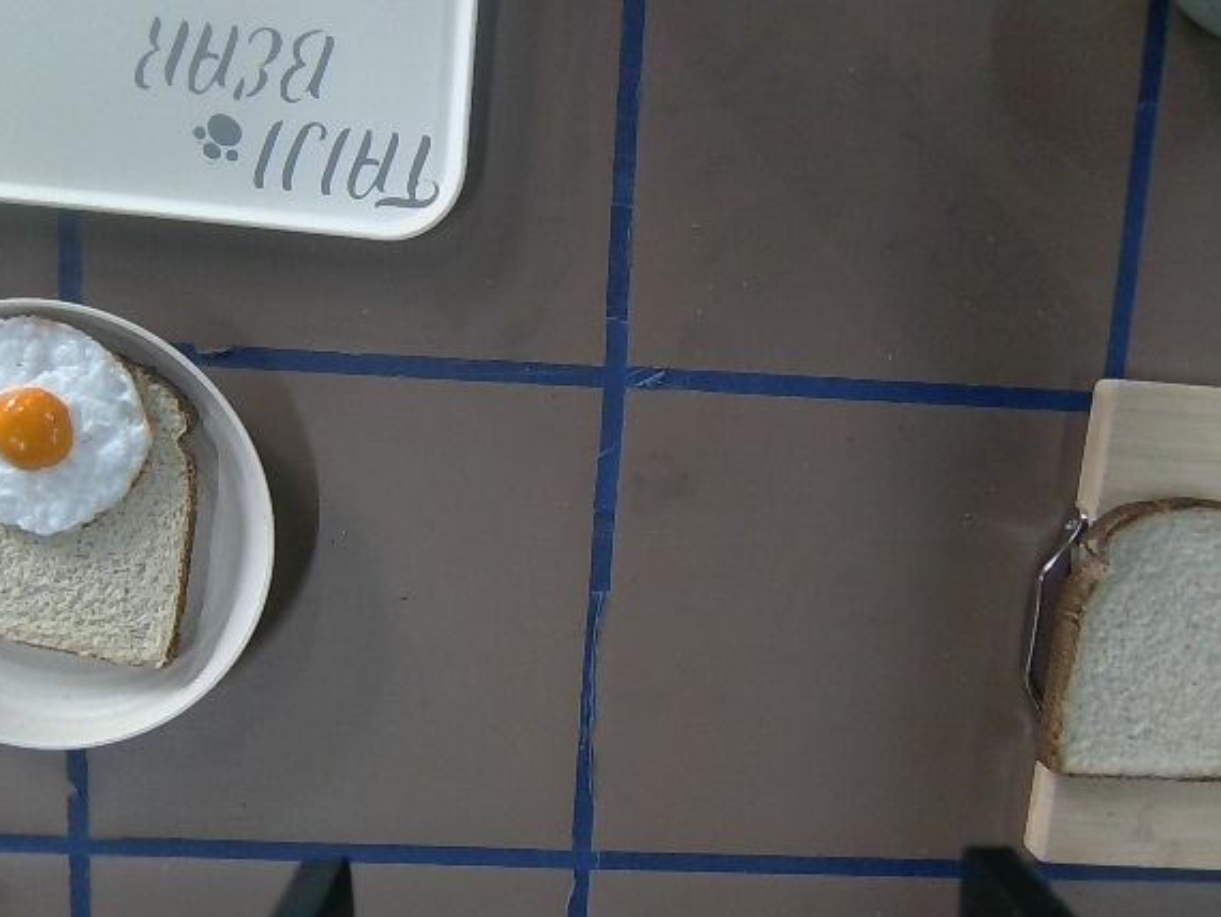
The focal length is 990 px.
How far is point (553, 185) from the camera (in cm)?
44.5
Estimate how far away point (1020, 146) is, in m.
0.45
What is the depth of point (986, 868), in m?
0.14
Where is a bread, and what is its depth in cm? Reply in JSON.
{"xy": [1151, 684], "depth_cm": 46.7}
